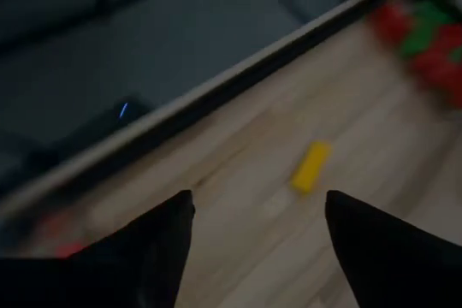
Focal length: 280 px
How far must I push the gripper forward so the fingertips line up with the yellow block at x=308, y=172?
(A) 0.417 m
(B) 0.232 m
B
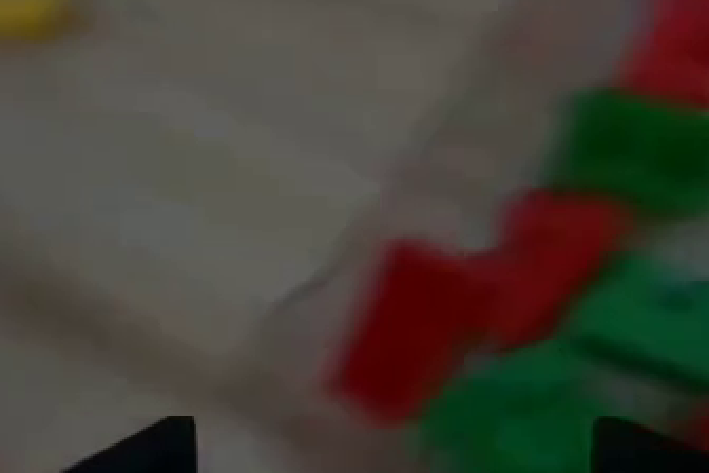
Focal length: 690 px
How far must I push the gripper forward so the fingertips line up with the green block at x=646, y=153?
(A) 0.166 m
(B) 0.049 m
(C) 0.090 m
A
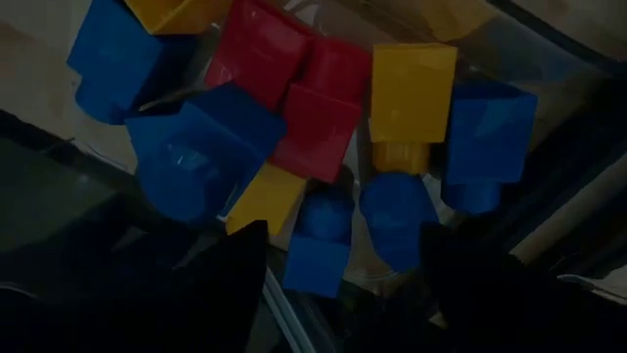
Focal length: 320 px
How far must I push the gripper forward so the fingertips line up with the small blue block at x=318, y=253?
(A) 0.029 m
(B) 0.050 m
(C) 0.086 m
B
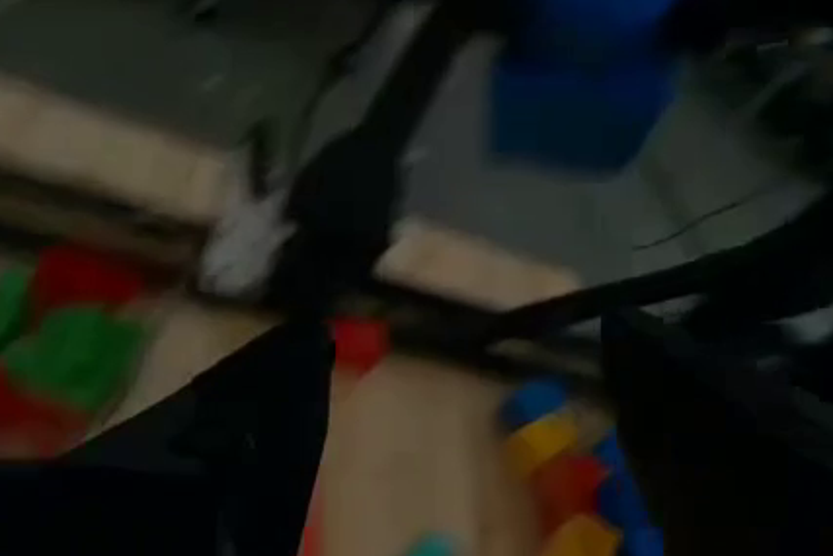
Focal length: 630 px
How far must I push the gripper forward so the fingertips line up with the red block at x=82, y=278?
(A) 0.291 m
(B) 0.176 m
A
